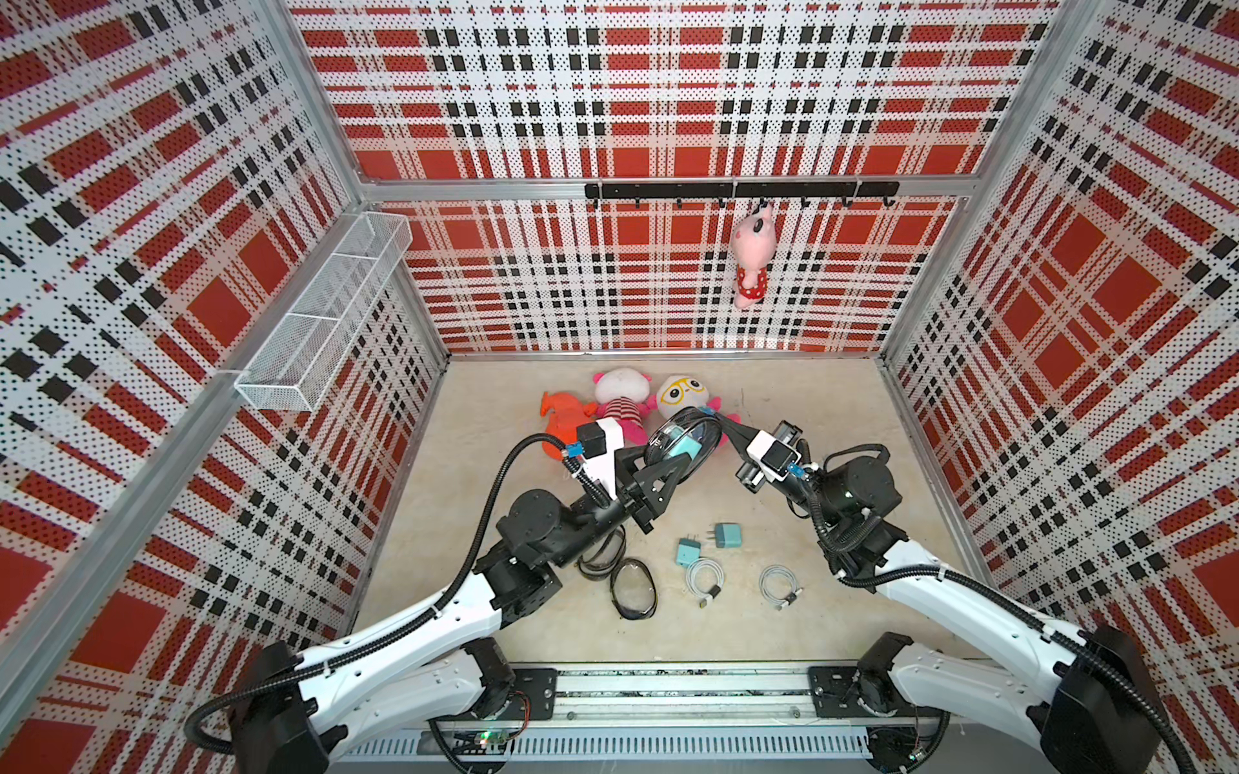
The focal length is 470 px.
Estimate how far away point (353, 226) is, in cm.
85.9
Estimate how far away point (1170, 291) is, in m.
0.602
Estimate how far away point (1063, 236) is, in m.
0.758
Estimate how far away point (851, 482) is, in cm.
52.8
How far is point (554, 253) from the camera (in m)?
1.057
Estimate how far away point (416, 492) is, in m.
0.987
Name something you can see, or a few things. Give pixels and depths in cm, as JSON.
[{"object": "pink hanging plush toy", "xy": [754, 234], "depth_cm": 91.4}, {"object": "black hook rail", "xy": [667, 189], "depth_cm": 90.3}, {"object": "white wire mesh basket", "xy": [342, 290], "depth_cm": 81.3}]
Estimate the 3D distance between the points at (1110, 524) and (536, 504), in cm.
81.3
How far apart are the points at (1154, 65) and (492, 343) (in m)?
1.287
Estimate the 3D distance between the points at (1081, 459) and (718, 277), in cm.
74.1
